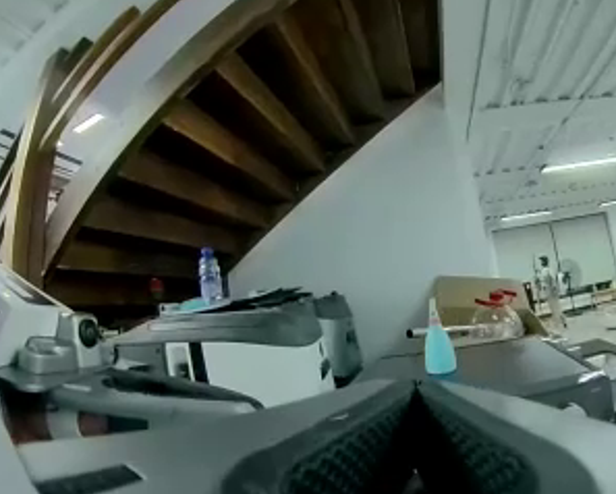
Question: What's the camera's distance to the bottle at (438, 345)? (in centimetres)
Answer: ~76.6 centimetres.

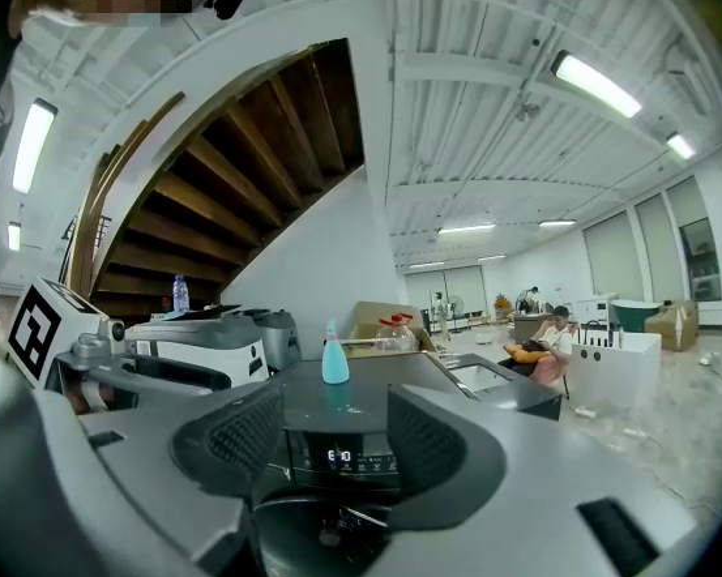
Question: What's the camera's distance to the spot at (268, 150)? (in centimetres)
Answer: ~112.1 centimetres.

